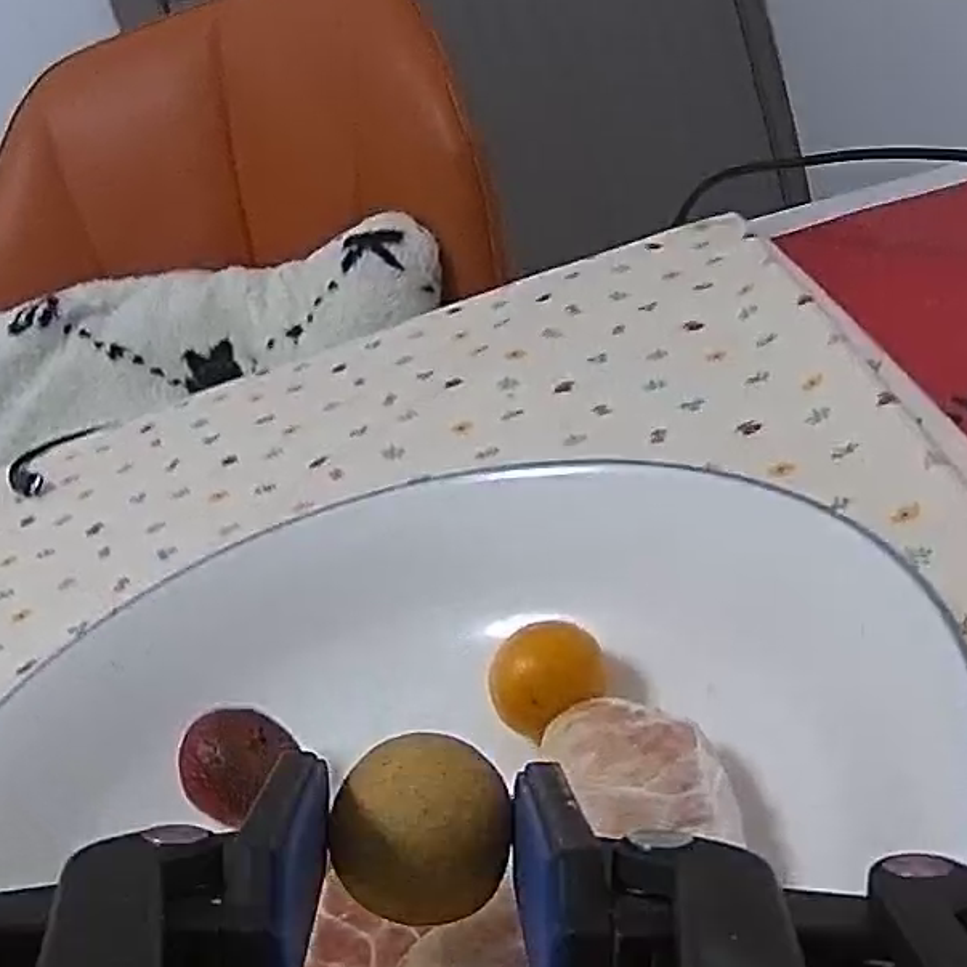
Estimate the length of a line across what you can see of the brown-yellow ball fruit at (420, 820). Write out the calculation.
Physical span ~ 2.2 cm
Endpoints: (420, 733), (420, 930)
Span in the image = 930 - 733 = 197 px
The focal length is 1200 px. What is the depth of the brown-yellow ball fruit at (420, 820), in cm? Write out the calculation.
Depth = focal length * physical span / span in the image = 1200 * 2.2 / 197 = 13.4 cm
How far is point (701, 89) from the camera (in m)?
1.70
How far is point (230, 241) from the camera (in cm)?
96.4
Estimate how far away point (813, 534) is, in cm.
22.3
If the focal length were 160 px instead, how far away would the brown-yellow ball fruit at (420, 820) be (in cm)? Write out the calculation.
Depth = focal length * physical span / span in the image = 160 * 2.2 / 197 = 1.8 cm
